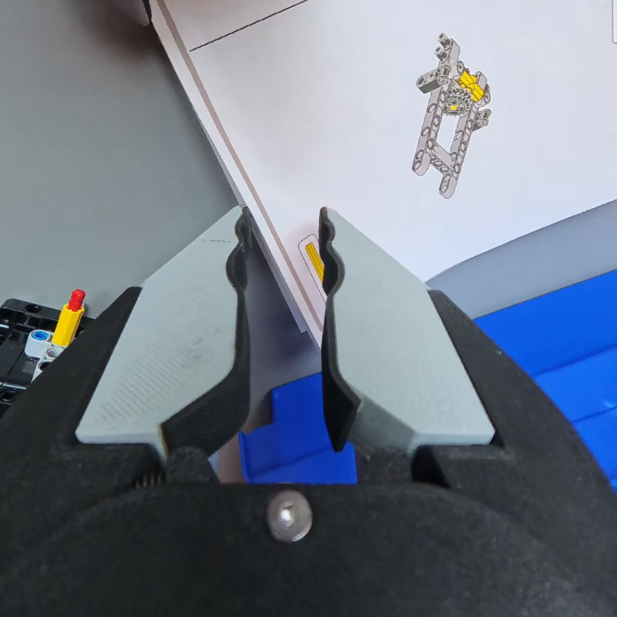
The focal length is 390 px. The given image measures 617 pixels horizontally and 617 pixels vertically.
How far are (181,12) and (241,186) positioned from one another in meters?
0.06

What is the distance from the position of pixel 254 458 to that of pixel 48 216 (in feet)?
0.45

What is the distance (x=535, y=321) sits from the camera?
0.22 m

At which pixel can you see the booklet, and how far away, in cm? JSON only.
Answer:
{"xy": [475, 12], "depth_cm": 13.7}

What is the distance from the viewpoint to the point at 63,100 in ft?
0.41

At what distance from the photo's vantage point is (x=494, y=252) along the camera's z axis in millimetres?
207

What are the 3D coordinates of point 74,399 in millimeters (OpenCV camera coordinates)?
(-42, 15, 70)

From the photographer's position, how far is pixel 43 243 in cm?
15.0

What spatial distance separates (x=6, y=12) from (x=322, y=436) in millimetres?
202

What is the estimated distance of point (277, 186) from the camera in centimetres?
15.7

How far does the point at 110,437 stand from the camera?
0.07 metres

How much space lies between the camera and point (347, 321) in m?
0.09

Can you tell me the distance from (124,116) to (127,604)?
142mm

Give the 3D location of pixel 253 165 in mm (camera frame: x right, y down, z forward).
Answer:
(-23, -60, 150)

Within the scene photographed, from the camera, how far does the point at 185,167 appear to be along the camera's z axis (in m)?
0.15
